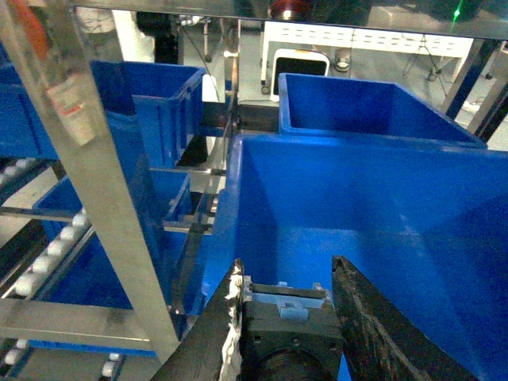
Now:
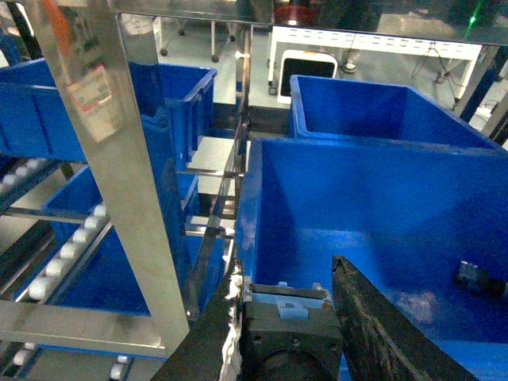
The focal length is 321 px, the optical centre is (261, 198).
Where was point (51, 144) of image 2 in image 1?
[40, 144]
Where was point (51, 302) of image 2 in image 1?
[38, 298]
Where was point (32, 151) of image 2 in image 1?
[21, 151]
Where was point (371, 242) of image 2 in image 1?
[356, 236]
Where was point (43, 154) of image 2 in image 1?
[32, 154]
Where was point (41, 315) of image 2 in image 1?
[28, 311]
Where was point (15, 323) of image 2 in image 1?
[1, 319]
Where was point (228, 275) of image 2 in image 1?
on the gripper
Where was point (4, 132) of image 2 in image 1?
out of view
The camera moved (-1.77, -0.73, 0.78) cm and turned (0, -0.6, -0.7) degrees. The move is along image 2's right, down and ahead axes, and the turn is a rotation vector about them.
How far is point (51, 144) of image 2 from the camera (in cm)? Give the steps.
Match in image 1: (40, 144)
Lens distortion: small
Without the rotation = (40, 144) rotated by (0, 0.6, 0.7) degrees = (46, 142)
Parallax in x = 46 - 51 = -5 px, too small to triangulate
Depth ≈ 74.0 cm
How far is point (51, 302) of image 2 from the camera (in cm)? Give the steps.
Match in image 1: (38, 298)
Lens distortion: small
Without the rotation = (38, 298) rotated by (0, 0.6, 0.7) degrees = (42, 295)
Parallax in x = 42 - 51 = -9 px, too small to triangulate
Depth ≈ 44.9 cm
